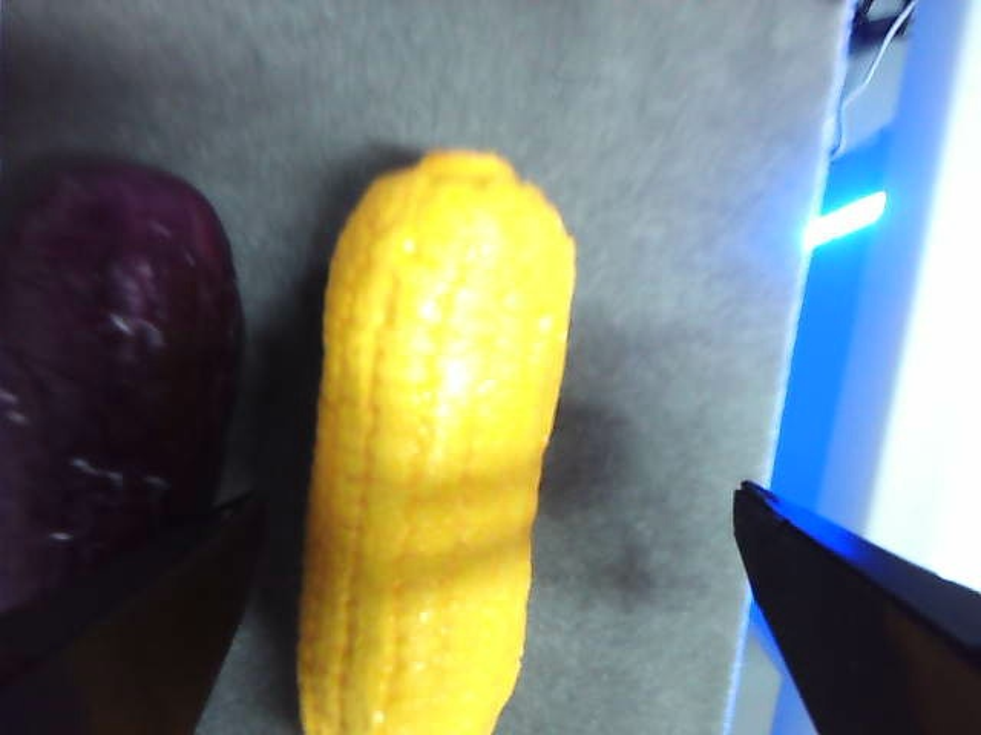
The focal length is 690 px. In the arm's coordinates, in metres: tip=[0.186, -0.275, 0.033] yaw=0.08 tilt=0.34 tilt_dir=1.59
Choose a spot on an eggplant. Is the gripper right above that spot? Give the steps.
Eggplant: at (108, 385)
Going straight down, the gripper lands at: (501, 508)
Offset right in the picture ≈ -0.066 m
Offset up in the picture ≈ 0.024 m
Picture right, in the arm's axes = (cos(yaw), sin(yaw)) = (cos(0.08), sin(0.08)) = (0.997, 0.080)
Picture up, in the arm's axes = (-sin(yaw), cos(yaw)) = (-0.080, 0.997)
Move = offset right × picture right + offset up × picture up = -0.066 × (0.997, 0.080) + 0.024 × (-0.080, 0.997) = (-0.068, 0.019) m
New position = tip + move = (0.186, -0.275) + (-0.068, 0.019) = (0.118, -0.256) m
Length of the move = √((-0.068)² + 0.019²) = 0.071 m
Lined up (within 0.02 m)? 0.071 ≥ 0.02, so no
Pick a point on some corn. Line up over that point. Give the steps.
Corn: at (431, 444)
Going straight down, the gripper lands at: (501, 508)
Offset right in the picture ≈ -0.012 m
Offset up in the picture ≈ 0.014 m
Picture right, in the arm's axes = (cos(yaw), sin(yaw)) = (cos(0.08), sin(0.08)) = (0.997, 0.080)
Picture up, in the arm's axes = (-sin(yaw), cos(yaw)) = (-0.080, 0.997)
Move = offset right × picture right + offset up × picture up = -0.012 × (0.997, 0.080) + 0.014 × (-0.080, 0.997) = (-0.013, 0.013) m
New position = tip + move = (0.186, -0.275) + (-0.013, 0.013) = (0.173, -0.262) m
Length of the move = √((-0.013)² + 0.013²) = 0.018 m
Lined up already (within 0.02 m)? 0.018 < 0.02, so yes
